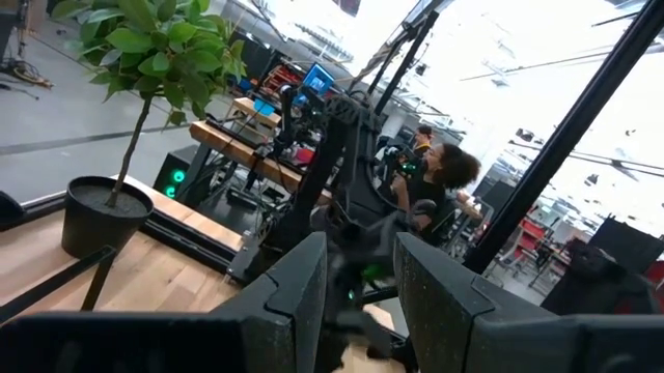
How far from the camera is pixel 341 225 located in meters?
0.433

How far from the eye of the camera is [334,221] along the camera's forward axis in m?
0.455

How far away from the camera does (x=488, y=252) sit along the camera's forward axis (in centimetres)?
66.6

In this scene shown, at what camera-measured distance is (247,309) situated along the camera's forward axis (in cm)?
5.9

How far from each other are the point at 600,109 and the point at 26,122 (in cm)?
344.0

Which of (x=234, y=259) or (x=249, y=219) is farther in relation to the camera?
(x=249, y=219)

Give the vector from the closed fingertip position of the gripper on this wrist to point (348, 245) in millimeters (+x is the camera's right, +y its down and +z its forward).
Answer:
(7, 51, 314)

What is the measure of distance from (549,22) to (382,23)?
224.2 centimetres

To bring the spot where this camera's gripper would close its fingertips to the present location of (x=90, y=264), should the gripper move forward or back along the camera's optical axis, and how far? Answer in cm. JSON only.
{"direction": "forward", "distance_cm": 16.0}

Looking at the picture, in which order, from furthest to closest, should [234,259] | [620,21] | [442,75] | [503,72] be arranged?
1. [442,75]
2. [503,72]
3. [620,21]
4. [234,259]

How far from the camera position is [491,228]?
66.3 centimetres

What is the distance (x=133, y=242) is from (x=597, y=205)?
16.444 ft

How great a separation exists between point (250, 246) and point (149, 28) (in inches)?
18.98

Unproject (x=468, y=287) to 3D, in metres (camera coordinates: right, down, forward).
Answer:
(0.027, 0.020, 0.068)

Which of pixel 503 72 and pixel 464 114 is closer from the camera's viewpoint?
pixel 503 72

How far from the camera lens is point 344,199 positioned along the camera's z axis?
1.520 feet

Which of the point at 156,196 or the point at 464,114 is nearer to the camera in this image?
the point at 156,196

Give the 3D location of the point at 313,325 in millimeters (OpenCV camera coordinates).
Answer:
(-5, 32, 78)

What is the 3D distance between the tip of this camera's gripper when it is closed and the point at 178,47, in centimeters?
38.5

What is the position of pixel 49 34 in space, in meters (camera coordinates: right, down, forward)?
(-3.991, -2.164, 4.655)

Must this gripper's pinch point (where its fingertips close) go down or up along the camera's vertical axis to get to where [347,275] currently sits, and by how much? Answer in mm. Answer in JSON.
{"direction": "down", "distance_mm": 83}

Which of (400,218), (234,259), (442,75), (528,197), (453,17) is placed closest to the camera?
(400,218)

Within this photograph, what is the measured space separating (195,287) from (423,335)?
59.8 cm

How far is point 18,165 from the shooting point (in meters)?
2.065

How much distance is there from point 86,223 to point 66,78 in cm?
448.0

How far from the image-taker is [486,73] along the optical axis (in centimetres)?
462.6

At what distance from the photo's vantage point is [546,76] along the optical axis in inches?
152.58
